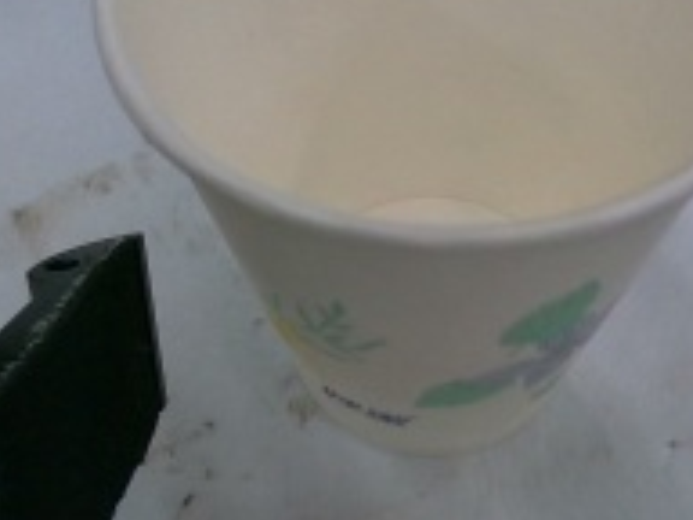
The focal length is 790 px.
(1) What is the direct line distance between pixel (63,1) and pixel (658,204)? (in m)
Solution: 0.176 m
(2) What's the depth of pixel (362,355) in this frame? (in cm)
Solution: 9.2 cm
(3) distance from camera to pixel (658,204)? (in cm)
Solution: 6.7 cm
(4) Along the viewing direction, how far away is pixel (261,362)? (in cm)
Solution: 14.6 cm
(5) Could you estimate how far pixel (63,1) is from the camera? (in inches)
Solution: 8.0 in
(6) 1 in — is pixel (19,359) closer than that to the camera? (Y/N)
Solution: N
